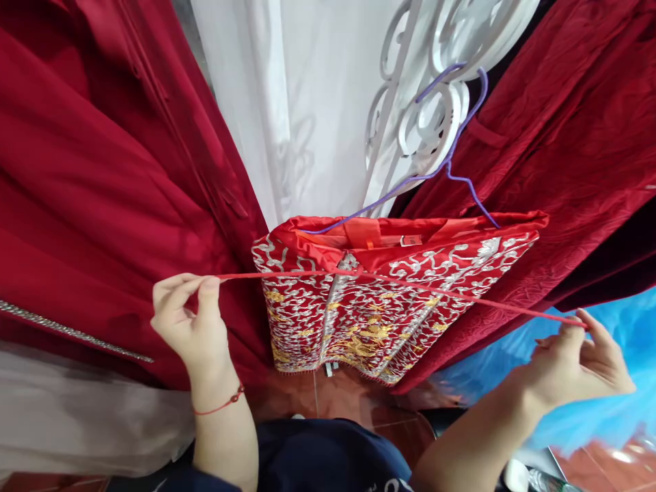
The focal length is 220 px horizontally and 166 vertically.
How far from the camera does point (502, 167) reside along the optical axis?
0.298 m

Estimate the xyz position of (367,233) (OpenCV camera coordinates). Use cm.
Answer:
(5.0, -2.1, 27.3)

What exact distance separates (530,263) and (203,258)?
0.525 metres

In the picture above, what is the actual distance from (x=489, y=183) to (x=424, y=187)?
0.181m

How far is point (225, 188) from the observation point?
1.127 ft

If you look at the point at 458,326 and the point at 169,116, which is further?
the point at 458,326

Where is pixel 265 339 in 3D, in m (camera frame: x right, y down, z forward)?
(-0.186, 0.371, 0.645)

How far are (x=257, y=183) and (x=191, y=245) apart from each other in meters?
0.351

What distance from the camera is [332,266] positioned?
0.231 meters

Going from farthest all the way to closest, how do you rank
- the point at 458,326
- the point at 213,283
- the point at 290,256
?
the point at 458,326 > the point at 290,256 > the point at 213,283

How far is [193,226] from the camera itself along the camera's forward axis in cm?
30.0

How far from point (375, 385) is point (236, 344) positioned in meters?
0.935

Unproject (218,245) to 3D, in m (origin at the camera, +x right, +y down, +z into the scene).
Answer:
(-0.182, -0.001, 0.362)

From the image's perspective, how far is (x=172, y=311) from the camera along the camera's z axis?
0.695 ft

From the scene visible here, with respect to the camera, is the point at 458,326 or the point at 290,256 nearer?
the point at 290,256

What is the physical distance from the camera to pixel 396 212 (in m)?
0.581

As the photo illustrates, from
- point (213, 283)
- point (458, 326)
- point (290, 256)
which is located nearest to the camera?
point (213, 283)

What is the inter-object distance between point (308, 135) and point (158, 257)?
1.551 feet

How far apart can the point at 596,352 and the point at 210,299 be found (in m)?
0.403

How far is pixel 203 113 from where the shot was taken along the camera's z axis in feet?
0.933

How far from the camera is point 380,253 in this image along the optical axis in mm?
238

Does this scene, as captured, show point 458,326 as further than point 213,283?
Yes

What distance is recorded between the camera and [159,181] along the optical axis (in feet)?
0.771
